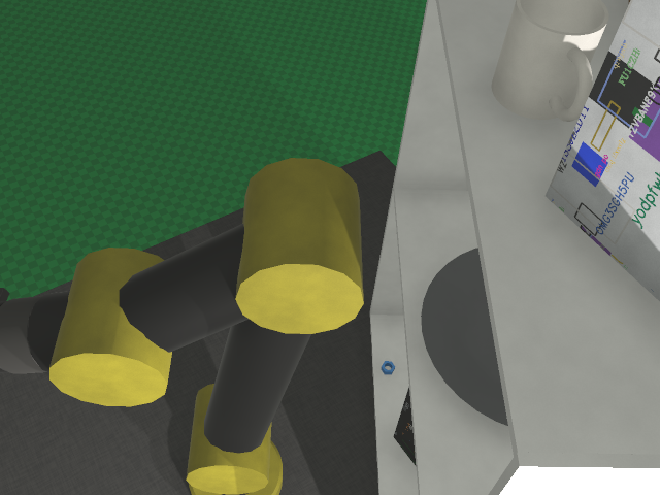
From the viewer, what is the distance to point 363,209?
135.6 centimetres

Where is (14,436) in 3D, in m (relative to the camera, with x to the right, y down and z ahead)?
(-0.463, 0.278, 1.047)

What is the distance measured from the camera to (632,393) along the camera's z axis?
43.2 centimetres

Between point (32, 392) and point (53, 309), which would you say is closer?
point (53, 309)

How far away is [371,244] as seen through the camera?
130.4cm

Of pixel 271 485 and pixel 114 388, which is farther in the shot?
pixel 271 485

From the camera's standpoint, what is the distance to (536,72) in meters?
0.548

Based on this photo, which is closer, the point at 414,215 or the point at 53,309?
the point at 53,309

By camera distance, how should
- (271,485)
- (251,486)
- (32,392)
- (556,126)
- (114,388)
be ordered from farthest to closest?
1. (32,392)
2. (271,485)
3. (251,486)
4. (114,388)
5. (556,126)

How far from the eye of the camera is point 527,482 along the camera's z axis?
1.374 ft

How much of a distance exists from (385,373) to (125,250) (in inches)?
23.17

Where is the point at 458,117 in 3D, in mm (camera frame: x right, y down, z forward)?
(105, -106, 580)

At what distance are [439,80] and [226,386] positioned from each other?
0.414m

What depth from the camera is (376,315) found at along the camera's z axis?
1.202 metres

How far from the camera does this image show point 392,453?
105.5cm

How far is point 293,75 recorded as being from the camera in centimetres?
285.8

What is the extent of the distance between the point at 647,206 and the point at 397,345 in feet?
2.450

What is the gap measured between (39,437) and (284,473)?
1.195 feet

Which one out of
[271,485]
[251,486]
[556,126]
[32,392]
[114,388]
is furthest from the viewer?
[32,392]

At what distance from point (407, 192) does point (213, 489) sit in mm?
458

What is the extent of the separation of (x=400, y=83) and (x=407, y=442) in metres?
2.074

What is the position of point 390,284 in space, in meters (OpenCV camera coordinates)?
(0.096, 0.058, 1.132)

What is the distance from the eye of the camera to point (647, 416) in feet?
1.388
